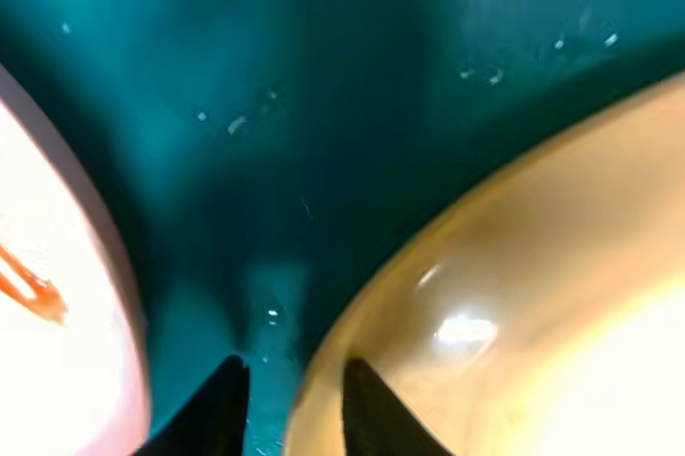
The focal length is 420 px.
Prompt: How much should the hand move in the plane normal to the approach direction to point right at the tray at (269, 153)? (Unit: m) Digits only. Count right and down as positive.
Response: (-0.004, -0.051)

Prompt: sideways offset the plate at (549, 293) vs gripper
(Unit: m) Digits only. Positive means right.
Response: 0.050

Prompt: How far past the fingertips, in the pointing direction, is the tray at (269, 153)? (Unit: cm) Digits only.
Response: 0.7

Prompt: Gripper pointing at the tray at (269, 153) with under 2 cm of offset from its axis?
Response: no

